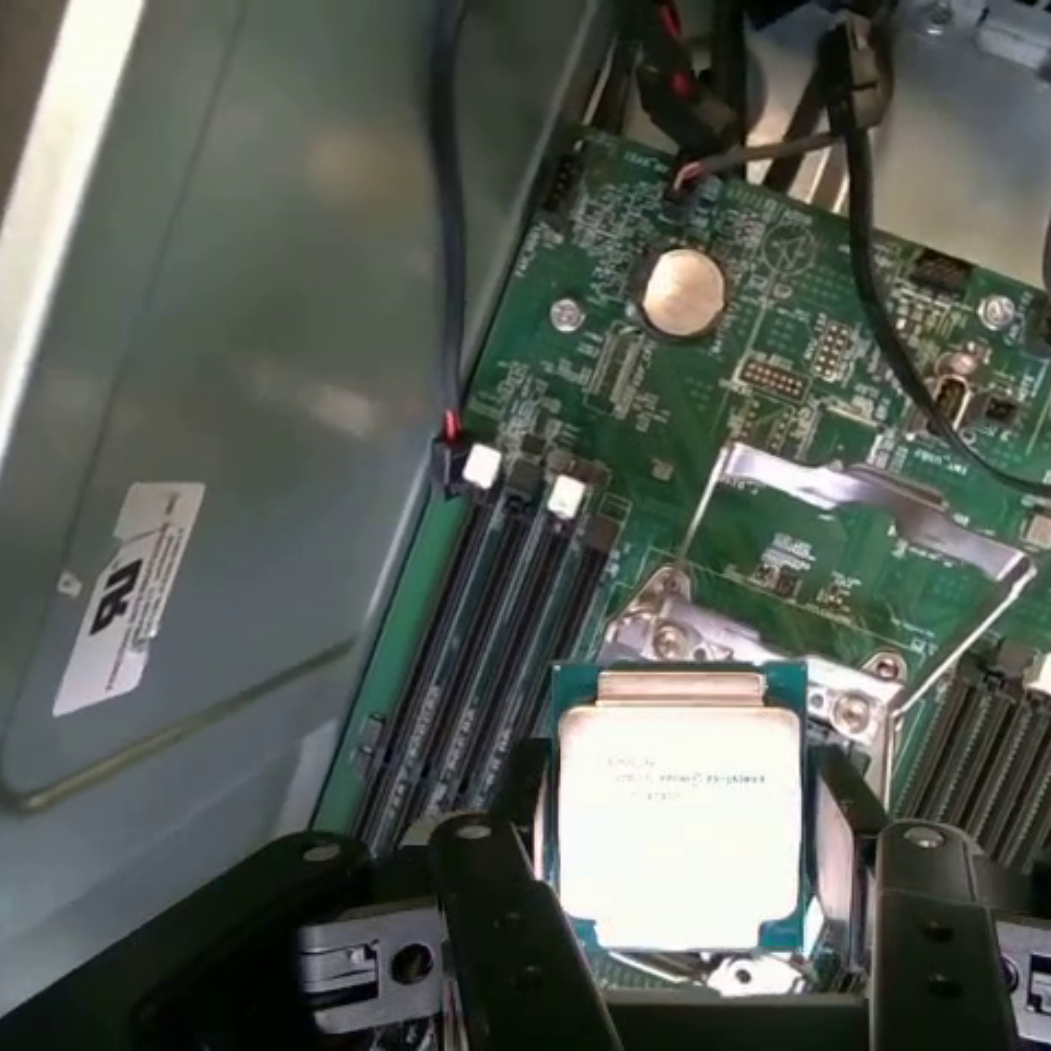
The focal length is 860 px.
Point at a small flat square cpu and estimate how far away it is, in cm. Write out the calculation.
Pixel: (677, 802)
Opposite edges: (679, 703), (679, 951)
Apparent size = 951 - 703 = 248 px
Physical size ~ 3.9 cm
Distance = focal length * physical size / apparent size = 860 * 3.9 / 248 = 13.5 cm
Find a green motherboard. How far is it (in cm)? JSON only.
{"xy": [791, 329], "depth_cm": 20.5}
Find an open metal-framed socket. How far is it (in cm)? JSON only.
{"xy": [754, 636], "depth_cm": 19.6}
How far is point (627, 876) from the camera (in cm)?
13.6
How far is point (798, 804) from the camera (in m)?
0.135
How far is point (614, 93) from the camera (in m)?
0.217
